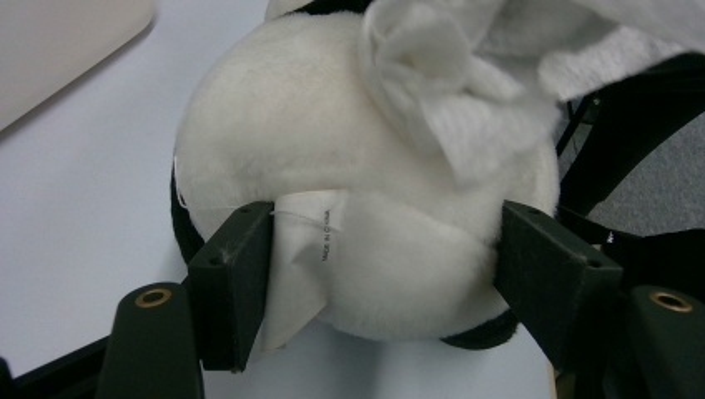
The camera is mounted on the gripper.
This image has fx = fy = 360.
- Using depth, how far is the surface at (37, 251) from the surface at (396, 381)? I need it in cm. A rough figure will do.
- 20 centimeters
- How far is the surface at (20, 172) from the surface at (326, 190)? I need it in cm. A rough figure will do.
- 23 centimeters
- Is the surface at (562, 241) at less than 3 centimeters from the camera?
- no
